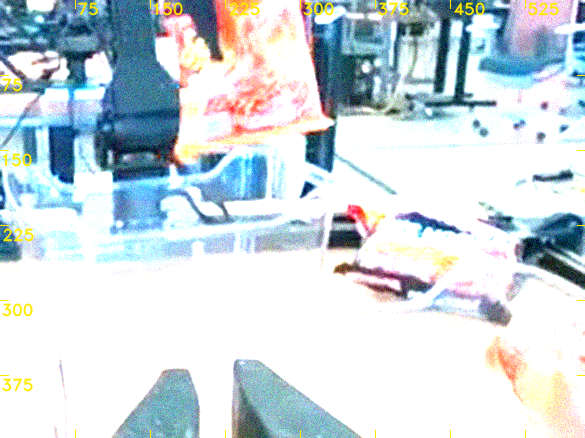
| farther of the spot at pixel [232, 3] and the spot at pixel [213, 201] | The spot at pixel [213, 201]. |
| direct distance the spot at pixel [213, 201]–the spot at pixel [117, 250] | 13 centimetres. |
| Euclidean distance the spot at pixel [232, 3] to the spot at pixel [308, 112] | 10 centimetres. |
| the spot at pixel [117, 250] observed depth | 56 centimetres. |
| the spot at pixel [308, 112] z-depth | 60 centimetres. |
